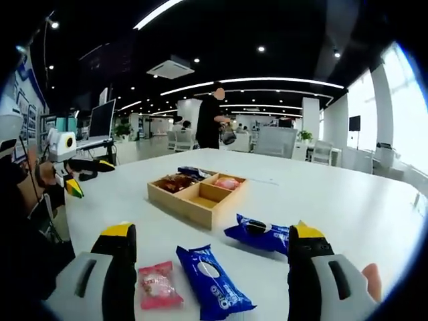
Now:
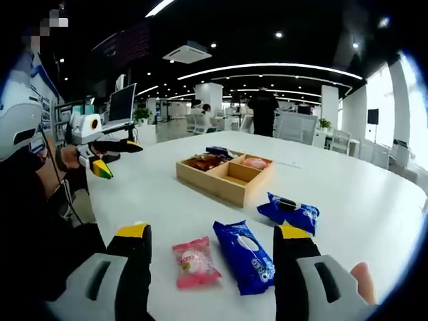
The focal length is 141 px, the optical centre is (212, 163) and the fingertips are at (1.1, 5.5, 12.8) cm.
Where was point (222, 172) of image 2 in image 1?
[193, 193]
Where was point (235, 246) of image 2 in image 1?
[197, 272]
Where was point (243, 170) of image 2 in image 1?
[214, 191]
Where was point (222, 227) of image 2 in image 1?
[184, 252]
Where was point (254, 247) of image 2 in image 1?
[215, 274]
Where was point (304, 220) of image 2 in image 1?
[275, 242]
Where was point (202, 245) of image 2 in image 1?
[166, 269]
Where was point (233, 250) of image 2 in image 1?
[194, 275]
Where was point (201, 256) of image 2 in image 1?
[163, 280]
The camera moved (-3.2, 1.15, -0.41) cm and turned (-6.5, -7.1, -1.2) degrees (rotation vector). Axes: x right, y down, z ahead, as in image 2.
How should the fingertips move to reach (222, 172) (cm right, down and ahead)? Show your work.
Match in image 1: (193, 193)
Lens distortion: small
Corrected for the turn = (193, 193) rotated by (6.5, 7.1, 1.2) degrees = (210, 176)
Shift in x = 210 - 222 = -12 px
Pixels from centre = 210 - 212 = -2 px
Depth = (focal length * move right - pixels from centre * move ahead) / shift = (141 * (-3.2) - (-2) * (-0.41)) / (-12) = (-451.2 - 0.82) / (-12) = -452.02 / (-12) = 37.7 cm
Right of the camera: about 2.6 cm
Down from the camera: about 2.6 cm
From the fingertips = (right, down, depth) - fingertips = (2.6, 2.6, 37.7) - (1.1, 5.5, 12.8) = (1.5, -2.9, 24.9) cm
If I closed now, would that point be between the fingertips? no
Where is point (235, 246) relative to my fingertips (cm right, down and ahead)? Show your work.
Match in image 1: (197, 272)
Lens distortion: too large to triangulate
Depth: about 14.0 cm
Right of the camera: about 2.6 cm
Down from the camera: about 9.6 cm
From the fingertips = (right, down, depth) - fingertips = (2.6, 9.6, 14.0) - (1.1, 5.5, 12.8) = (1.5, 4.1, 1.2) cm
If I closed now, would that point be between the fingertips? no
